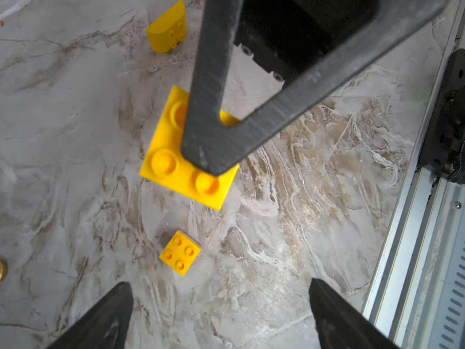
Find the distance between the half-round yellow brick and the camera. 26.3 cm.
